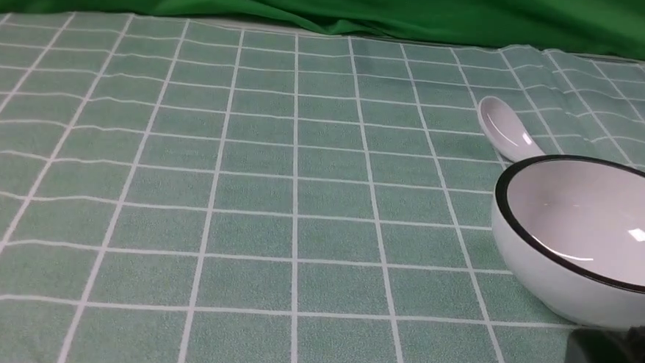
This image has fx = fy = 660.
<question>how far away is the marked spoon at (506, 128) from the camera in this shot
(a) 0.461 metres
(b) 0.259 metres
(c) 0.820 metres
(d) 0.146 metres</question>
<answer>(a)</answer>
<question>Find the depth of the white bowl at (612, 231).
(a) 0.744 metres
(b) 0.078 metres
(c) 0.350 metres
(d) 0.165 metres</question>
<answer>(c)</answer>
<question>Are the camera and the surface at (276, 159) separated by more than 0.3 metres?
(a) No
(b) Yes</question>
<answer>(b)</answer>
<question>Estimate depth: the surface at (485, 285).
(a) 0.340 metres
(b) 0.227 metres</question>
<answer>(a)</answer>
